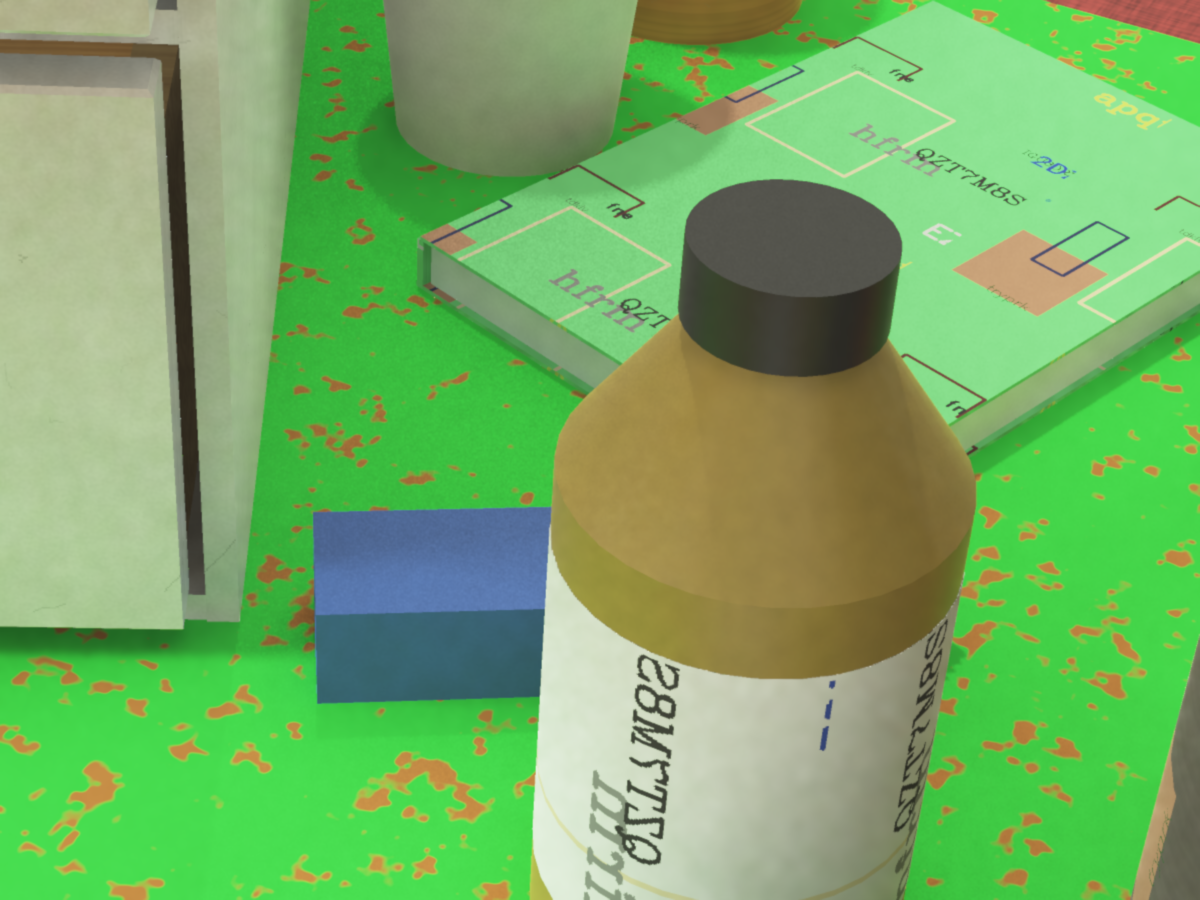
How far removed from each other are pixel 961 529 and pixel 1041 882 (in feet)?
0.33

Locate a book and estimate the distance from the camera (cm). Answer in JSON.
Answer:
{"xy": [918, 128], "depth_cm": 61.8}

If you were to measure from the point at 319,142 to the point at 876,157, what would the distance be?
0.14 meters

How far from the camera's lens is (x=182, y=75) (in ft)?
1.35

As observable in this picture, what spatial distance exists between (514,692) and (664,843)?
0.09 meters

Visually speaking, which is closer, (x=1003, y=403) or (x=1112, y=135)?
(x=1003, y=403)

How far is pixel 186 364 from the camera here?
0.48 m

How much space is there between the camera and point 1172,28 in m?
2.49

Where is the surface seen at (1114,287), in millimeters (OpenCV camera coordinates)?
(113, -36, 567)

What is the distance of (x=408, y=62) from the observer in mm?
607

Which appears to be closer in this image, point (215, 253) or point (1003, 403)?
point (215, 253)

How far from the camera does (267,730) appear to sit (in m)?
0.46

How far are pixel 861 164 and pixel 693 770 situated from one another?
261mm

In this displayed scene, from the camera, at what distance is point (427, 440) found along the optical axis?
53.1cm

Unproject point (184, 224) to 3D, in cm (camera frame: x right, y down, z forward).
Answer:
(-7.7, -4.2, 47.4)

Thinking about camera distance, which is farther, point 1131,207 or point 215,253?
point 1131,207

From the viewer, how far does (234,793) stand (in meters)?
0.45

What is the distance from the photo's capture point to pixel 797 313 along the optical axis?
34.2cm
